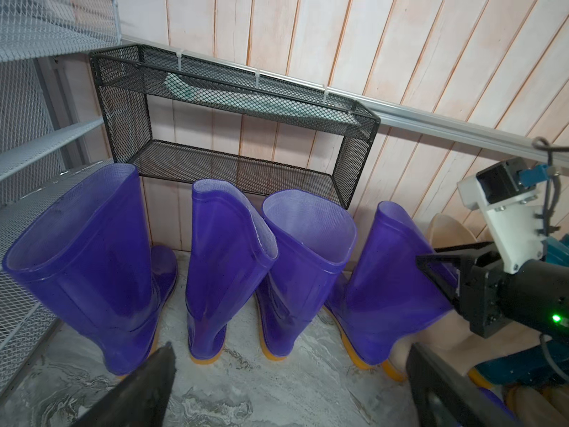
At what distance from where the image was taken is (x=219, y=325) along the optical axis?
0.33 meters

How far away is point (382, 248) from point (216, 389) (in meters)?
0.33

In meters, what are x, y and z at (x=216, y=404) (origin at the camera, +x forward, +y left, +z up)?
(0.359, 0.103, -0.270)

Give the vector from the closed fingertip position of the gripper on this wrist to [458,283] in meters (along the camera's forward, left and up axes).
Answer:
(0.126, -0.162, -0.010)

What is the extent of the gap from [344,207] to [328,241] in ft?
0.28

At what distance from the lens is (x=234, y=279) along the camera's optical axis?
28.7 centimetres

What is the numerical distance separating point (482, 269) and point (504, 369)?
365 millimetres

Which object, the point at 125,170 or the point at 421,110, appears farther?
the point at 421,110

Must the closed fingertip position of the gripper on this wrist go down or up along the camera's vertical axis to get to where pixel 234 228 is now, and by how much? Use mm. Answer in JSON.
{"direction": "up", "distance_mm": 33}

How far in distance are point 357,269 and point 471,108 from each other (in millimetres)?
350

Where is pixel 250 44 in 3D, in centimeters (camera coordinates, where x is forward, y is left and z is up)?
(37.6, 5.2, 24.4)

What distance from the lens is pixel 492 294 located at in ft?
0.66

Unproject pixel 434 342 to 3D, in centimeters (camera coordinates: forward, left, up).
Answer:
(36.1, -23.4, -18.9)

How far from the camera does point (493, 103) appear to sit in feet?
1.40

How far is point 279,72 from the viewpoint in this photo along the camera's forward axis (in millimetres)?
396

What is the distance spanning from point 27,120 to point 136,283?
10.22 inches

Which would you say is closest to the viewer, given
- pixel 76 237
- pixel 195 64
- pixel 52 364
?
pixel 76 237

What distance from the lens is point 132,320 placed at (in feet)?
1.02

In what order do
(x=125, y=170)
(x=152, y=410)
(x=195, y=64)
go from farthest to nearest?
(x=195, y=64)
(x=125, y=170)
(x=152, y=410)

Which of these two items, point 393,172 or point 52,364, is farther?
point 393,172

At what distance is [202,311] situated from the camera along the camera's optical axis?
352 mm

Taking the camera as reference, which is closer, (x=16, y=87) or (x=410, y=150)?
(x=16, y=87)

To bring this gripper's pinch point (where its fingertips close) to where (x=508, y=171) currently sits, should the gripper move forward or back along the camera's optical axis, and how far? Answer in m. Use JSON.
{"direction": "forward", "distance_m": 0.095}

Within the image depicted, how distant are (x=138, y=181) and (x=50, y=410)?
1.025 ft

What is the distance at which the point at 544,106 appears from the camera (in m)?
0.43

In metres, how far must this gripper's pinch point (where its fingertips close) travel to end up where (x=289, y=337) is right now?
0.30

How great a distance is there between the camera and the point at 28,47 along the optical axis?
0.21 meters
